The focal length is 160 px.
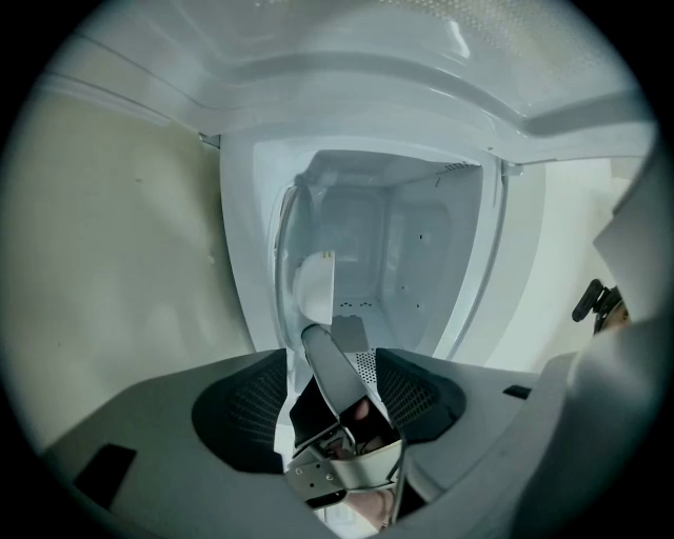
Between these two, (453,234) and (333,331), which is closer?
(453,234)

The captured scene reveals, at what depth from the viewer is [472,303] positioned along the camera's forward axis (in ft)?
0.43

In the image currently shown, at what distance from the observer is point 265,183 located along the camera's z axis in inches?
4.52

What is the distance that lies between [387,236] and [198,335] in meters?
0.36

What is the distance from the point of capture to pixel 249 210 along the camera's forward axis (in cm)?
10.1

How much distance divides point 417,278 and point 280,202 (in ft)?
0.76

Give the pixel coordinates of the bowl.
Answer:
[314, 287]

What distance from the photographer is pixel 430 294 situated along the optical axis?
0.20m

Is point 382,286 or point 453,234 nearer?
point 453,234

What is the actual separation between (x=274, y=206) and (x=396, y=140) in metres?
0.12

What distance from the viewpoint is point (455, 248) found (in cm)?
13.3

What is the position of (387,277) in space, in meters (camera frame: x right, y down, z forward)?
(0.121, 0.020, 0.364)

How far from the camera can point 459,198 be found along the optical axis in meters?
0.12

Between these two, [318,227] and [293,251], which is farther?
[318,227]

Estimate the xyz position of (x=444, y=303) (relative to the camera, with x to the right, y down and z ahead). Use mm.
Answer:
(117, 37, 149)

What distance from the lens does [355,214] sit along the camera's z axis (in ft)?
1.12

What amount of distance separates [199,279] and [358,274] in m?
0.34

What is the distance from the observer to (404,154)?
0.343ft
